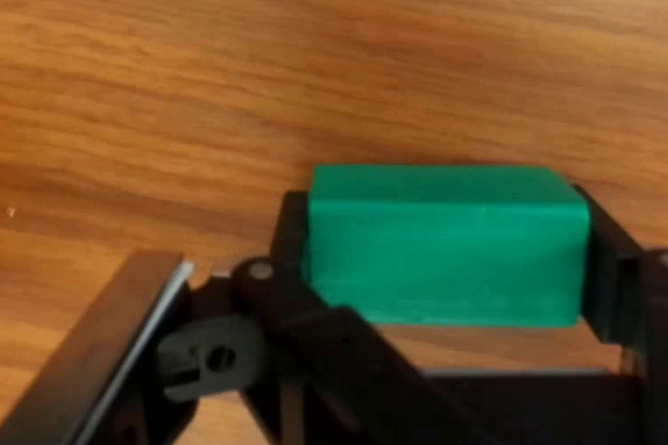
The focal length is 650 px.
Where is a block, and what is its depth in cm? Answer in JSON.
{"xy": [446, 261], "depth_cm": 15.3}
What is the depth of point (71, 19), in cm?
18.1
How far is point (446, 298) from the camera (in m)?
0.15
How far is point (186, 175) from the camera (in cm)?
18.8
